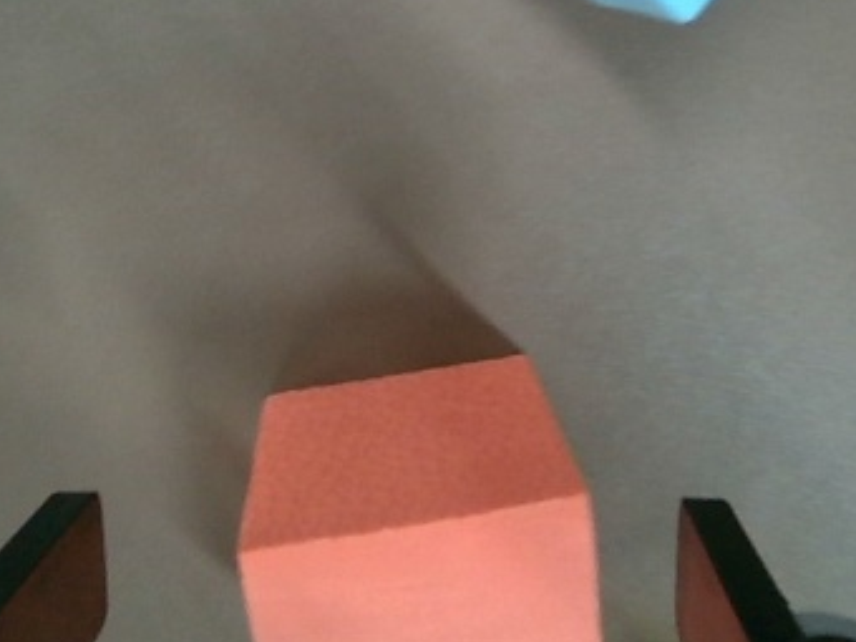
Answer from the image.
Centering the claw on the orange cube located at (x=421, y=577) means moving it 0.5 cm to the right and 0.6 cm down.
